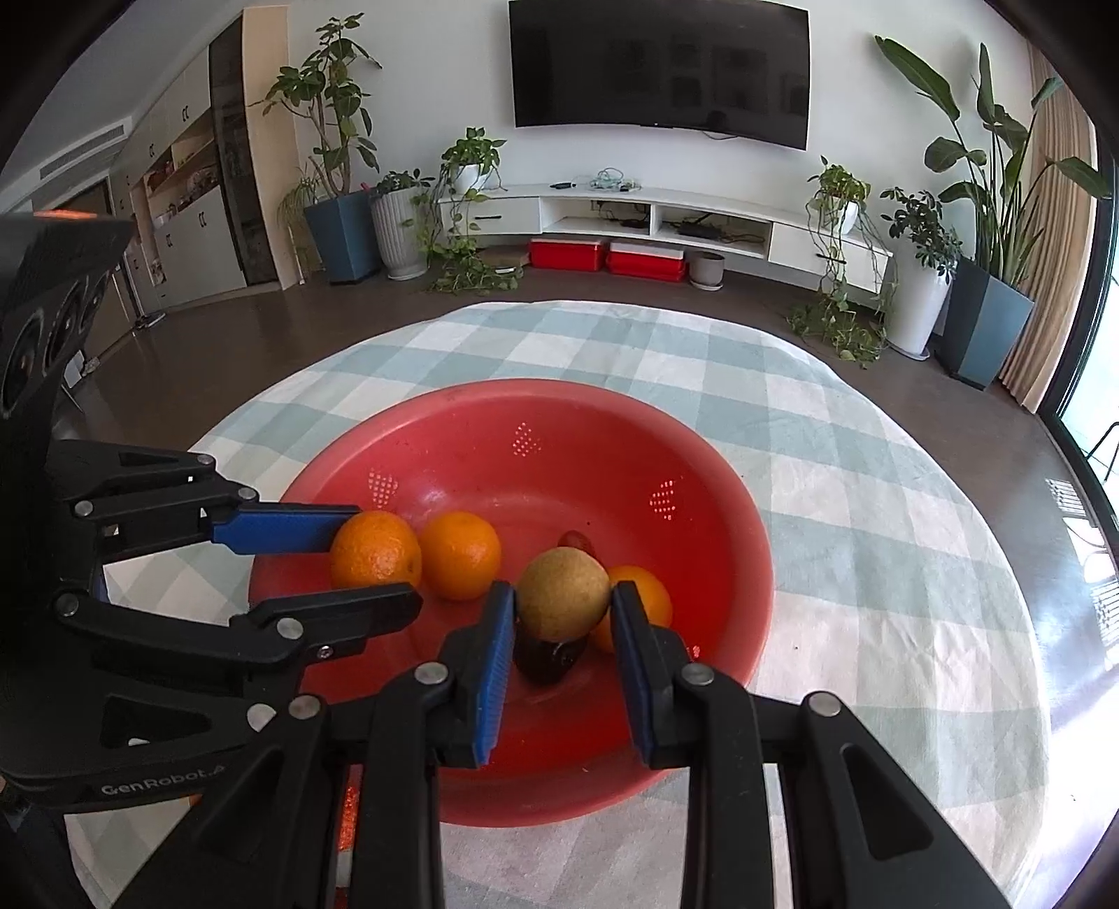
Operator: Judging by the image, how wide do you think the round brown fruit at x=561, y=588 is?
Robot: ~2.8 cm
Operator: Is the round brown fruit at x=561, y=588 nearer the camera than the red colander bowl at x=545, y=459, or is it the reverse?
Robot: the round brown fruit
